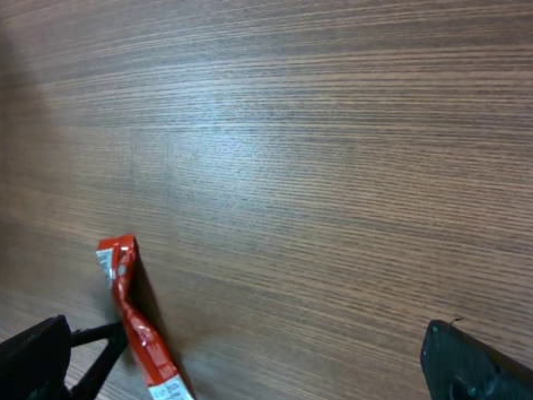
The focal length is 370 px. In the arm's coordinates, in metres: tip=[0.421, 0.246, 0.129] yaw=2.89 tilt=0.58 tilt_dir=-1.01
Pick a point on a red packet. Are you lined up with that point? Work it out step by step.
Red packet: at (118, 249)
Going straight down, the gripper lands at: (346, 252)
Offset right in the image ≈ -0.179 m
Offset up in the image ≈ -0.011 m
Image right, in the arm's axes = (cos(yaw), sin(yaw)) = (cos(2.89), sin(2.89)) = (-0.969, 0.249)
Image up, in the arm's axes = (-sin(yaw), cos(yaw)) = (-0.249, -0.969)
Move = offset right * image right + offset up * image up = -0.179 * (-0.969, 0.249) + (-0.011) * (-0.249, -0.969) = (0.176, -0.034) m
New position = tip + move = (0.421, 0.246) + (0.176, -0.034) = (0.597, 0.212) m
Length of the move = sqrt(0.176^2 + (-0.034)^2) = 0.179 m
Lined up (within 0.02 m)? 0.179 >= 0.02, so no
